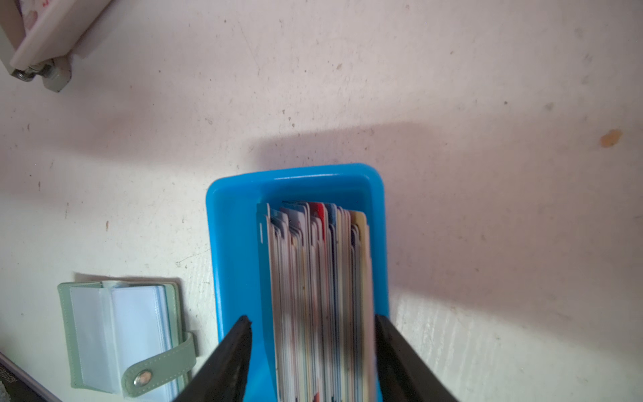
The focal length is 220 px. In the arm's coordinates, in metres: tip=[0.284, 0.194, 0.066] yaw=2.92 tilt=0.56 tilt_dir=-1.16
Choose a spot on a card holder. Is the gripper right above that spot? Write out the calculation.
Card holder: pixel (130, 348)
Spot straight below the gripper: (308, 324)
Error right in the image ≈ -0.186 m
Error up in the image ≈ -0.077 m
Image right, in the arm's axes = (cos(yaw), sin(yaw)) = (cos(2.92), sin(2.92)) = (-0.976, 0.220)
Image up, in the arm's axes = (-sin(yaw), cos(yaw)) = (-0.220, -0.976)
Move = error right × image right + error up × image up = -0.186 × (-0.976, 0.220) + (-0.077) × (-0.220, -0.976) = (0.198, 0.034) m
Target = tip + move = (0.284, 0.194) + (0.198, 0.034) = (0.482, 0.228) m
Length of the move = √(0.198² + 0.034²) = 0.201 m
Lined up (within 0.02 m)? 0.201 ≥ 0.02, so no
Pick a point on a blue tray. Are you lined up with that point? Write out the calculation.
Blue tray: pixel (246, 187)
Spot straight below the gripper: (308, 324)
Error right in the image ≈ -0.041 m
Error up in the image ≈ 0.056 m
Image right, in the arm's axes = (cos(yaw), sin(yaw)) = (cos(2.92), sin(2.92)) = (-0.976, 0.220)
Image up, in the arm's axes = (-sin(yaw), cos(yaw)) = (-0.220, -0.976)
Move = error right × image right + error up × image up = -0.041 × (-0.976, 0.220) + 0.056 × (-0.220, -0.976) = (0.028, -0.064) m
Target = tip + move = (0.284, 0.194) + (0.028, -0.064) = (0.312, 0.130) m
Length of the move = √(0.028² + (-0.064)²) = 0.070 m
Lined up (within 0.02 m)? 0.070 ≥ 0.02, so no
